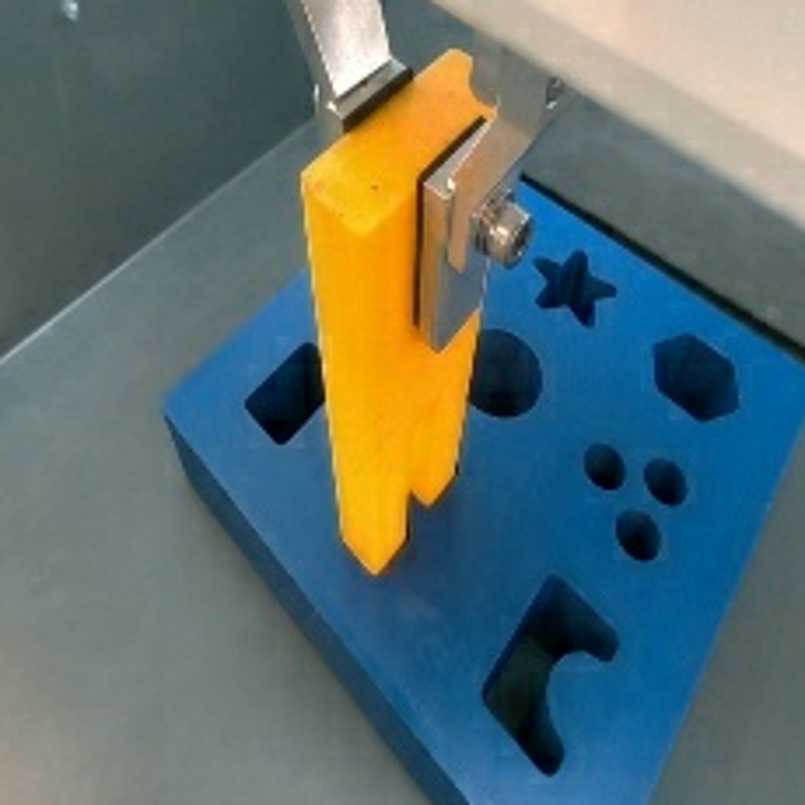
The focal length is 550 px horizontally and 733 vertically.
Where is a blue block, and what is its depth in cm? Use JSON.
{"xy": [537, 649], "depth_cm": 25.1}
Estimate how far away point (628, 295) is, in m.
0.293
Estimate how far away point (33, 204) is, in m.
0.328
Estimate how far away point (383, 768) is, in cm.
23.0
